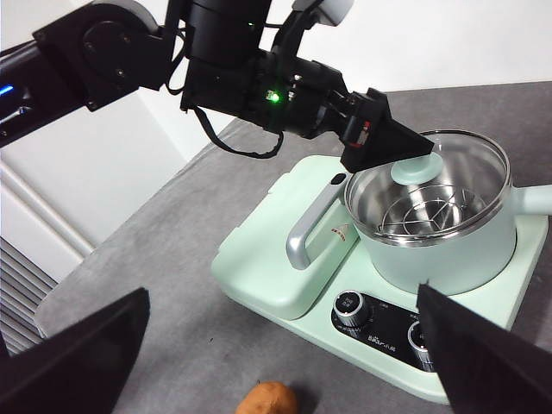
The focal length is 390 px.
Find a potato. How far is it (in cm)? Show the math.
Position in the image: (269, 397)
Opposite edges: (245, 398), (295, 398)
Size in the image = 295 - 245 = 50 px
Actual size ≈ 5.3 cm
Distance from the camera = focal length × actual size / size in the image = 390 × 5.3 / 50 = 41.3 cm
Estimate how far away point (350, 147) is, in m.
0.348
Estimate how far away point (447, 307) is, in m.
0.104
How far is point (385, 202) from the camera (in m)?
0.417
